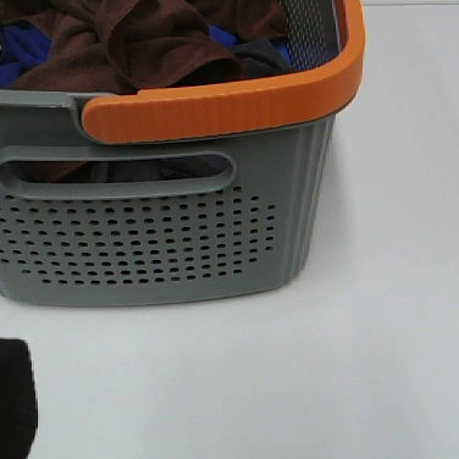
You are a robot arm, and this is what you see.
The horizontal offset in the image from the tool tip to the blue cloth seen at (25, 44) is 18.2 cm left.
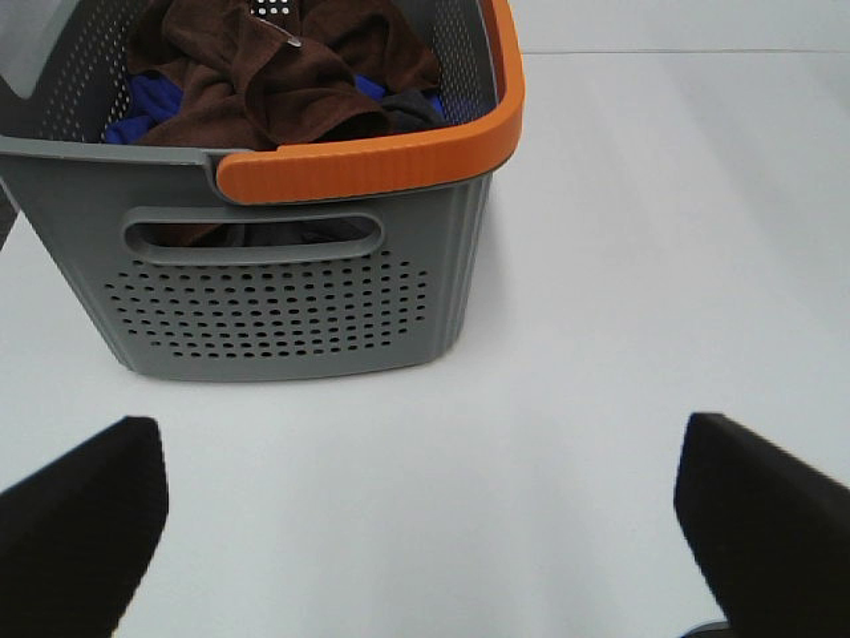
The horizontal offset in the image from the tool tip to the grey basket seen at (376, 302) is 2.2 cm left.
